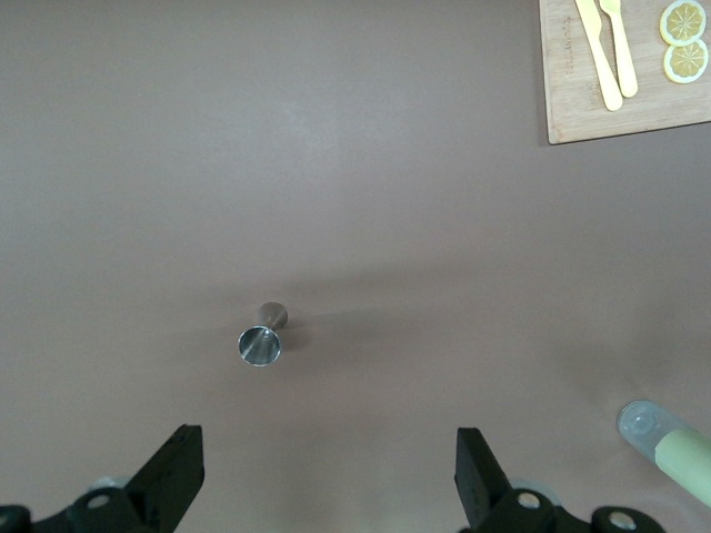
What's the depth to the point at 372,260? Tell me briefly. -> Roughly 59 cm.
What's the depth to the point at 379,356? Tell me briefly. -> Roughly 62 cm.
What's the depth to the point at 628,271? Tell me briefly. -> Roughly 63 cm.
What's the depth to the point at 23,208? Tell me briefly. -> Roughly 54 cm.
What's the depth to the point at 553,171? Tell me briefly. -> Roughly 59 cm.
What's the depth to the point at 690,470? Tell me briefly. -> Roughly 55 cm.
Find the depth of the point at 291,511. Tell me briefly. -> About 66 cm from the camera.
